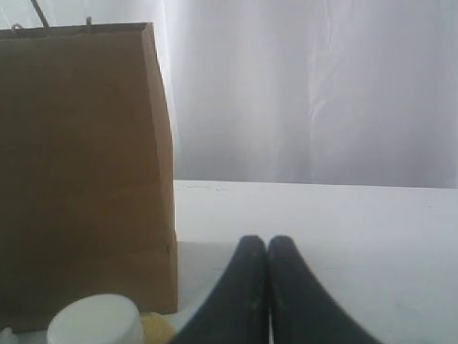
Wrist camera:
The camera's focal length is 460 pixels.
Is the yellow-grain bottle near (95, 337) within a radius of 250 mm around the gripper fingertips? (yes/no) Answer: yes
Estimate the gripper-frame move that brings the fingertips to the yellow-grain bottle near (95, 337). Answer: 70 mm to the left, 71 mm down and 59 mm forward
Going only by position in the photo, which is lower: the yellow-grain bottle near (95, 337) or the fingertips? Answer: the yellow-grain bottle near (95, 337)
